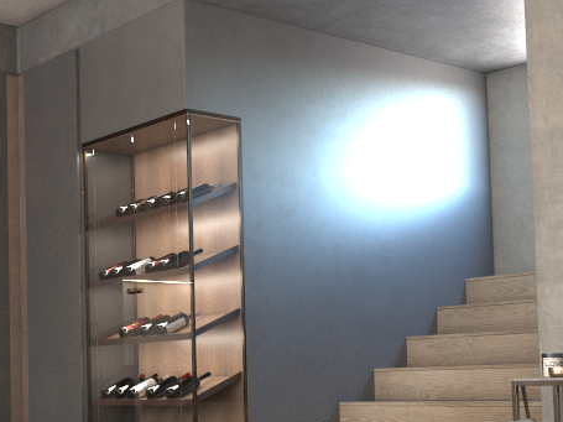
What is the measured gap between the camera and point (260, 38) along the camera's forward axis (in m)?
5.88

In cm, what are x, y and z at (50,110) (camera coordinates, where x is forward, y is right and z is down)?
(648, -135, -58)

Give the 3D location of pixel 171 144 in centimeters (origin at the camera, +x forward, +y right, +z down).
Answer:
(558, -56, -33)

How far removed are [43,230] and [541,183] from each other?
10.0 ft

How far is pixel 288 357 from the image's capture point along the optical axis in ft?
18.8

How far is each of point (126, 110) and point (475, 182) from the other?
7.63 ft

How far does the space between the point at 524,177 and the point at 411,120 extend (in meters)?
0.85

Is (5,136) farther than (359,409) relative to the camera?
Yes

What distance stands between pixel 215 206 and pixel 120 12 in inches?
49.6

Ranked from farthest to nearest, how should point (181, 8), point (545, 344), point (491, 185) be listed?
point (491, 185)
point (181, 8)
point (545, 344)

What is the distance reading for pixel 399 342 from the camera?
247 inches

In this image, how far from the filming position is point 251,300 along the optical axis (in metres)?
5.60

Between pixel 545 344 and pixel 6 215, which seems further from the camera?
pixel 6 215

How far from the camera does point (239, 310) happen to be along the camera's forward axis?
554cm

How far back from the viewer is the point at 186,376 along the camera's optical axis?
5.35 meters

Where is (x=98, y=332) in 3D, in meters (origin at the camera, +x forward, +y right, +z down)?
(5.98, -1.01, 0.67)

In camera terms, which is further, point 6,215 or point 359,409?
point 6,215

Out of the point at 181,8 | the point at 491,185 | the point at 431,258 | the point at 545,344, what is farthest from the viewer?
the point at 491,185

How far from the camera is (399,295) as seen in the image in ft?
20.8

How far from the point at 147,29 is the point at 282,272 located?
145 cm

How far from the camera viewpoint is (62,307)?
20.4ft

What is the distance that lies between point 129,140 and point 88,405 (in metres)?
1.48

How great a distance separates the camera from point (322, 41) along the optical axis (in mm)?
6183
